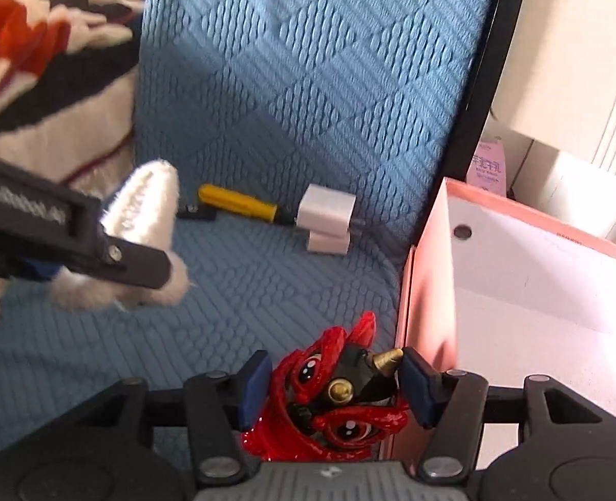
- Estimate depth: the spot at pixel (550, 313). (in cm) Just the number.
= 39
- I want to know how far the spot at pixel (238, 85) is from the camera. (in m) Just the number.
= 0.38
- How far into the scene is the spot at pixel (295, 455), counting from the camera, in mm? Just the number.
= 122
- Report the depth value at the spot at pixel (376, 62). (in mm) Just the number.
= 332
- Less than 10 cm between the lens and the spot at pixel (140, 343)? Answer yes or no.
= No.
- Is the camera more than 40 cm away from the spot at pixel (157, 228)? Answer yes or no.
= No.
